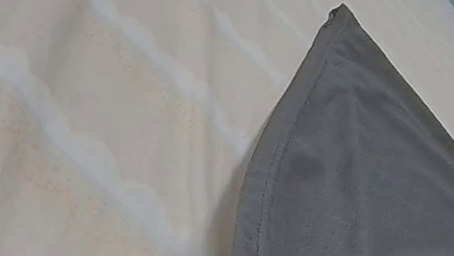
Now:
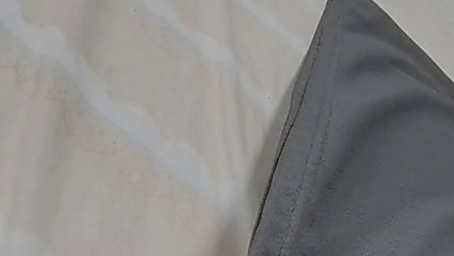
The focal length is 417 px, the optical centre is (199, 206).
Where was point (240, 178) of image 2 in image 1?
[201, 224]
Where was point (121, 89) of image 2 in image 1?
[83, 121]
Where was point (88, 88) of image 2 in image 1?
[47, 118]
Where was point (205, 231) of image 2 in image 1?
out of view
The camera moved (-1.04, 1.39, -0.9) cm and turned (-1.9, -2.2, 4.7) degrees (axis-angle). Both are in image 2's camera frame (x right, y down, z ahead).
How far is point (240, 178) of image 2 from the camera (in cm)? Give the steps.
In image 1: (201, 224)
Lens distortion: small
Corrected for the turn = (201, 224) rotated by (1.9, 2.2, -4.7) degrees = (218, 209)
Shift in y = 209 - 178 = 31 px
Pixels from centre = 209 - 206 = 3 px
Depth = (focal length × move down - pixels from centre × move ahead) / shift = (417 × 1.39 - 3 × (-0.9)) / 31 = (579.63 - (-2.7)) / 31 = 582.33 / 31 = 18.8 cm
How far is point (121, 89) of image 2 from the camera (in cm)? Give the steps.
In image 1: (83, 121)
Lens distortion: small
Corrected for the turn = (83, 121) rotated by (1.9, 2.2, -4.7) degrees = (92, 117)
Shift in x = 92 - 121 = -29 px
Pixels from centre = 92 - 199 = -107 px
Depth = (focal length × move right - pixels from centre × move ahead) / shift = (417 × (-1.04) - (-107) × (-0.9)) / (-29) = (-433.68 - 96.3) / (-29) = -529.98 / (-29) = 18.3 cm
